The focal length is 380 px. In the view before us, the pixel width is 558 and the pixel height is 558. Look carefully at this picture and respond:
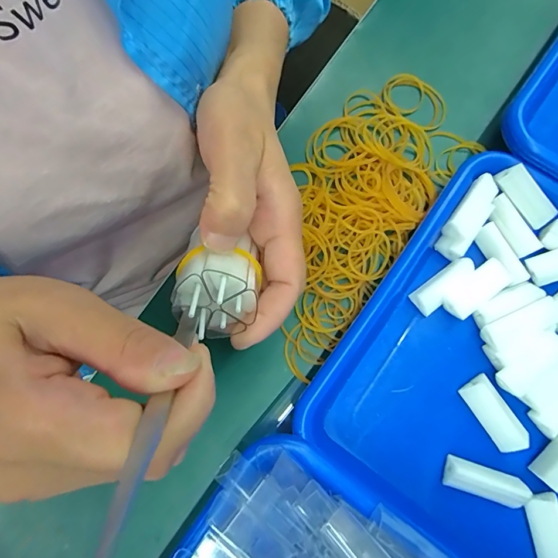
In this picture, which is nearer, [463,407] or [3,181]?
[3,181]

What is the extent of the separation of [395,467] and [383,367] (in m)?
0.062

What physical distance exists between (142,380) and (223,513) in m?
0.129

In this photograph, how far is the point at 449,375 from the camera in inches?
9.90

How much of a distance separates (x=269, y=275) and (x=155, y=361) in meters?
0.082

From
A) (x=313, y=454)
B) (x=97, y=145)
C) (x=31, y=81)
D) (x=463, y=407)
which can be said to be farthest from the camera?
(x=463, y=407)

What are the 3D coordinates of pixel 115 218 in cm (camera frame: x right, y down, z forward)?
(-9.9, -3.6, 22.8)

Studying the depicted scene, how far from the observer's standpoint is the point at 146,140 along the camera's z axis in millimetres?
202

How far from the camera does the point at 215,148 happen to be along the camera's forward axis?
17.0cm

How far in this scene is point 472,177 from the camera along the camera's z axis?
261mm

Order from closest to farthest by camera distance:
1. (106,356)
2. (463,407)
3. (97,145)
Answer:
(106,356)
(97,145)
(463,407)

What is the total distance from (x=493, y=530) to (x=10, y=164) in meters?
0.331

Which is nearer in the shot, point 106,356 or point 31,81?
point 106,356

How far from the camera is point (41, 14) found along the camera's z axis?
14.6 centimetres

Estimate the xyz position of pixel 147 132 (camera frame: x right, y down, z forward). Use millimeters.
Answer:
(-69, -77, 200)

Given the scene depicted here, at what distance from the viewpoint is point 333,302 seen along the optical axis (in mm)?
260

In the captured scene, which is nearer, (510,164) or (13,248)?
(13,248)

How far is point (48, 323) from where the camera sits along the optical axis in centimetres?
12.5

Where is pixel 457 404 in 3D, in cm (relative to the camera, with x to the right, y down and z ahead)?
(11.6, 8.2, 24.7)

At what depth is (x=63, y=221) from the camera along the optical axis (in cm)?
20.5

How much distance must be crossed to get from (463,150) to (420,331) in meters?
0.148

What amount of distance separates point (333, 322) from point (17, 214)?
0.193 meters

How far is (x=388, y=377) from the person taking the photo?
25.3 centimetres
